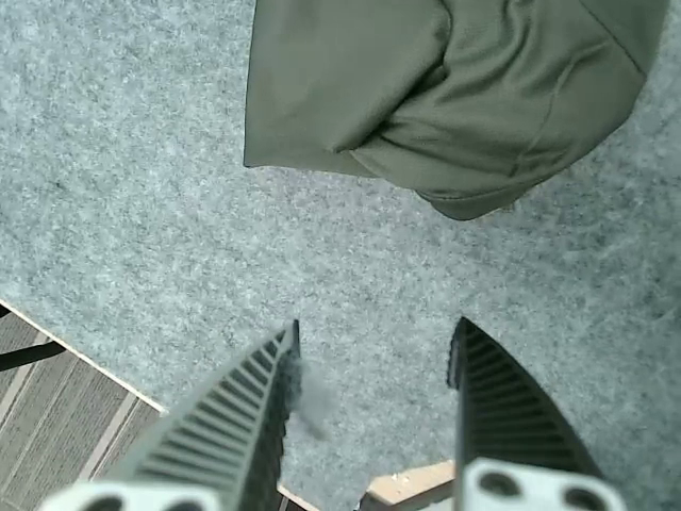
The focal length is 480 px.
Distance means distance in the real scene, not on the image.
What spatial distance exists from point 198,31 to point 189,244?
0.352 ft

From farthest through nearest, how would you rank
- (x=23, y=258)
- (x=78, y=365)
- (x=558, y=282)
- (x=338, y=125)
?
(x=78, y=365) → (x=23, y=258) → (x=558, y=282) → (x=338, y=125)

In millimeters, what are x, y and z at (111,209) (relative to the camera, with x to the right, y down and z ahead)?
(-122, -25, 258)

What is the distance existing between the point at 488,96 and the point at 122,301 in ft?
0.700

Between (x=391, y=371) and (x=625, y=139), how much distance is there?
0.159m

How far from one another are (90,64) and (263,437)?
23.5cm

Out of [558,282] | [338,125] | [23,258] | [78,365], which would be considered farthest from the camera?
[78,365]

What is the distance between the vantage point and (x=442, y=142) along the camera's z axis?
209mm

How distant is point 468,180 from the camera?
0.675 feet

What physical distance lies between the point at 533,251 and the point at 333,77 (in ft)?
0.416

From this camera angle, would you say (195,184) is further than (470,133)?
Yes

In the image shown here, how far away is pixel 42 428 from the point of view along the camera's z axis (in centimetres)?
108.8

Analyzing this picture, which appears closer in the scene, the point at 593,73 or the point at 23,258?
the point at 593,73

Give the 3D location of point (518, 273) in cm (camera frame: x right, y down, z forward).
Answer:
(8.9, 0.8, 23.9)

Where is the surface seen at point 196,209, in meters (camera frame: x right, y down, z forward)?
(-0.075, -0.025, 0.254)

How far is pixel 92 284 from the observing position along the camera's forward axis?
0.870 feet

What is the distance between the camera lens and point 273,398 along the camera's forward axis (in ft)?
0.327

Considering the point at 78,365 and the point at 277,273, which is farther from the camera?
the point at 78,365

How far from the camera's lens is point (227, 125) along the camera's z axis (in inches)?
9.67

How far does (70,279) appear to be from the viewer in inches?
10.45

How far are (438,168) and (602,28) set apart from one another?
0.085 metres

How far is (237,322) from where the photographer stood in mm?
261

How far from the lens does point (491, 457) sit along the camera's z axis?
0.262 ft
